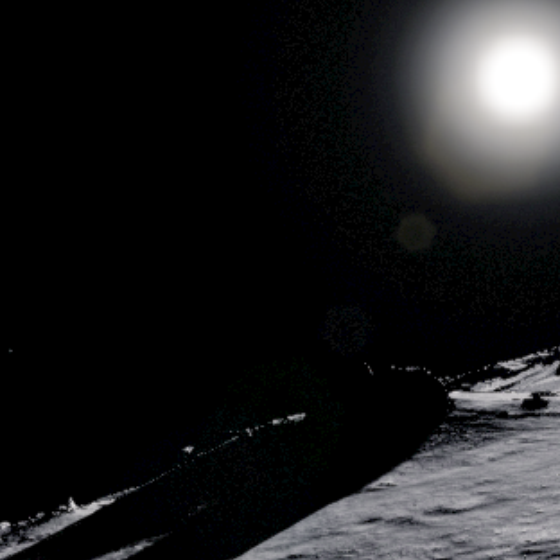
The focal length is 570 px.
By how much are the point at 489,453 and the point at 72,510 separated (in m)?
53.6

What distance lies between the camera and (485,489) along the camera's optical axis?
12.1m

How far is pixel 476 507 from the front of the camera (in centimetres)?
1079

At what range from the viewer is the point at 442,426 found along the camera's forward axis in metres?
22.5

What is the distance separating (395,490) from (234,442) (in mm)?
15201

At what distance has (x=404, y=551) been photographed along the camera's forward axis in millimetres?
9255

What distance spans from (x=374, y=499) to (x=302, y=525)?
74.0 inches

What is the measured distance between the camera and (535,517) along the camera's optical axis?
8961mm

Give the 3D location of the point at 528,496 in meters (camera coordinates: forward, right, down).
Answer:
(10.47, 4.88, 4.27)

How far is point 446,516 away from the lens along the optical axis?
1078 centimetres

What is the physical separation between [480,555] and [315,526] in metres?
6.03

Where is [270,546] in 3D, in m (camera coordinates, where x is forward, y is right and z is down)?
(12.89, -0.07, 5.91)

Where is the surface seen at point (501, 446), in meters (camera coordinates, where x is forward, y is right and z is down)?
(17.10, 7.07, 5.32)

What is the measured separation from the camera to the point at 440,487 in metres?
13.6

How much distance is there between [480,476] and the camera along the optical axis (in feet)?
44.5

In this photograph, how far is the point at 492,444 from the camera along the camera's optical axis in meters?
17.8
